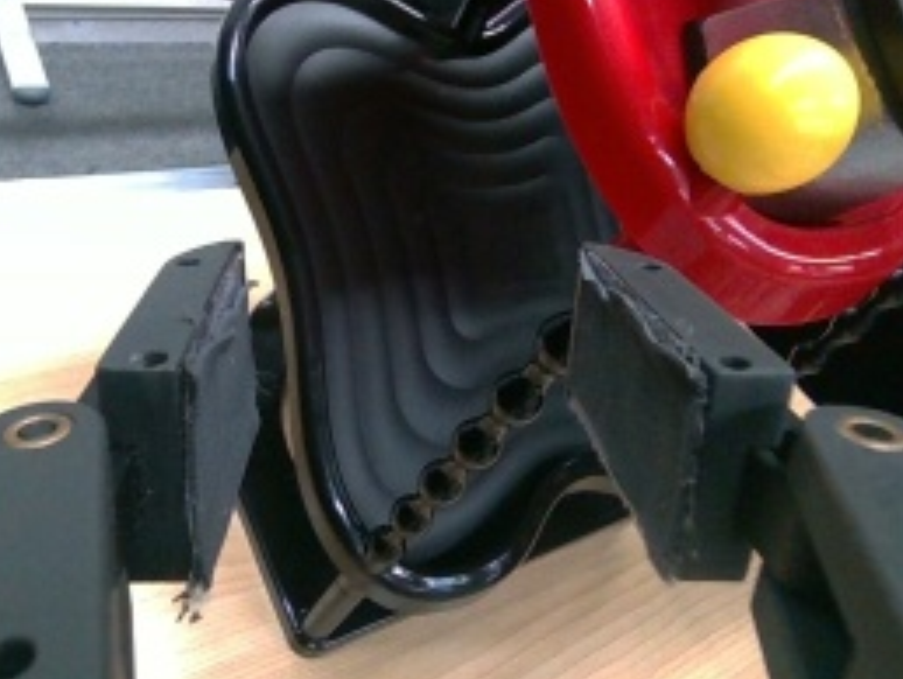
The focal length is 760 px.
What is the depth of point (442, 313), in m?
0.380
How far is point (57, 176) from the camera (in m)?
1.387
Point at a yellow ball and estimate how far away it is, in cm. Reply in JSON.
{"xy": [775, 96], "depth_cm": 14.5}
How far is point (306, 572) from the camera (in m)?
0.408
